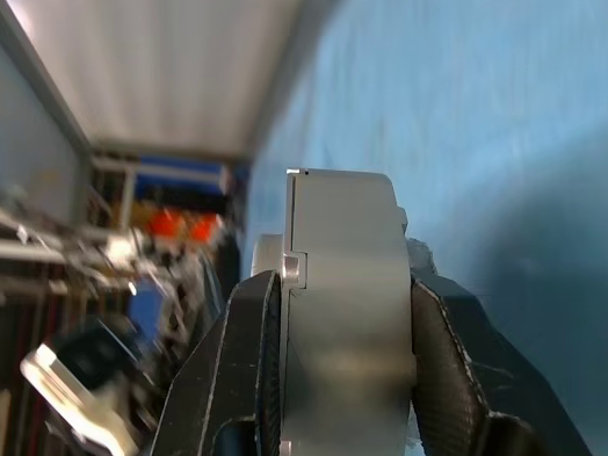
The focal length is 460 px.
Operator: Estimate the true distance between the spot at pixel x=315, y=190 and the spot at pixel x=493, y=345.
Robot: 5.1 centimetres
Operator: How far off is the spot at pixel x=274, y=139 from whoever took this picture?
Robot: 84.0 centimetres
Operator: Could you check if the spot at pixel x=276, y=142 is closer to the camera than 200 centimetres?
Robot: yes
